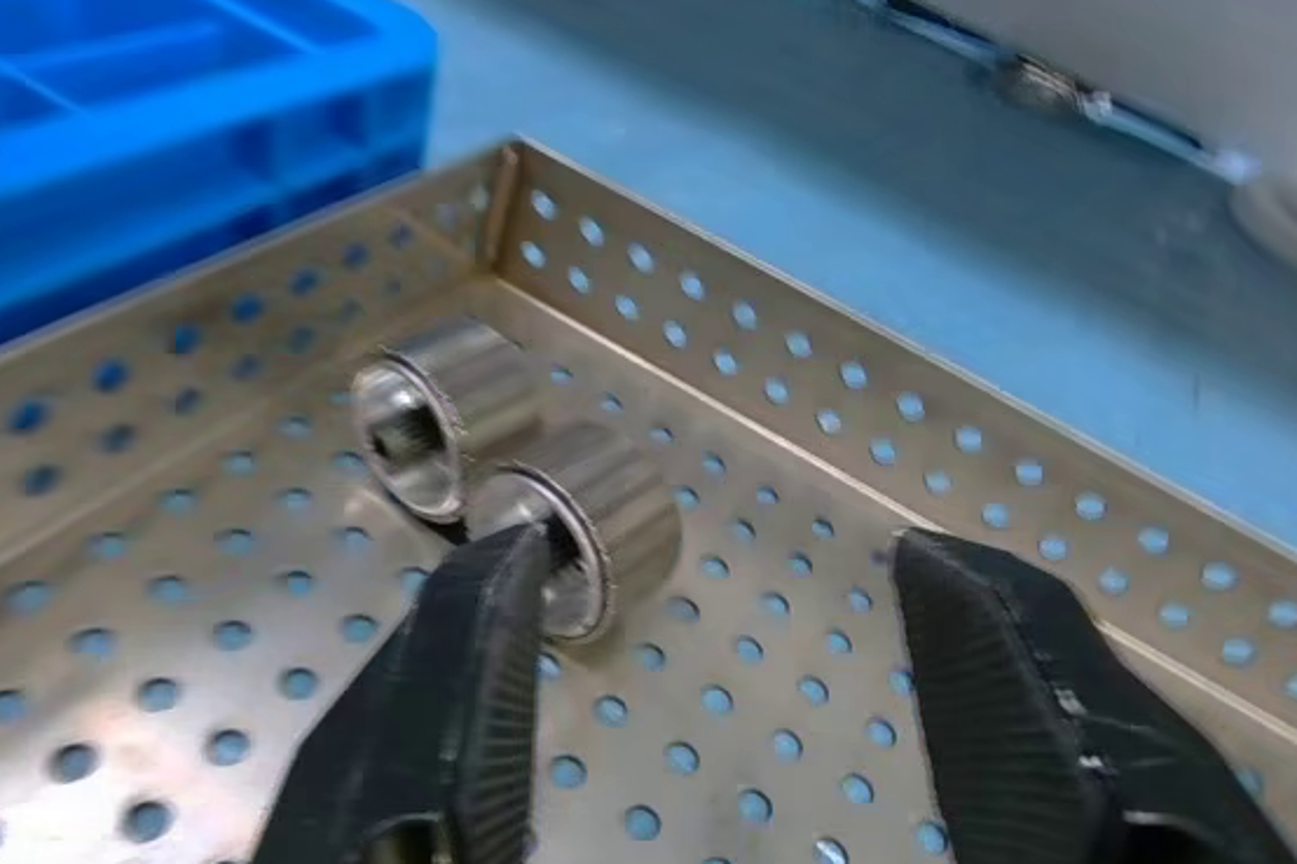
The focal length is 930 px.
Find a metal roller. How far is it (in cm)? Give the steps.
Position in the image: (581, 483)
Opposite edges: (525, 451), (639, 599)
Span in pixels = sqrt((639 - 525)**2 + (599 - 451)**2) = 187 px
Physical span ~ 3.5 cm
Depth = focal length * physical span / span in pixels = 930 * 3.5 / 187 = 17.4 cm
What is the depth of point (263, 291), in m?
0.176
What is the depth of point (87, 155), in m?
0.140
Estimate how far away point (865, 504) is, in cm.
22.3
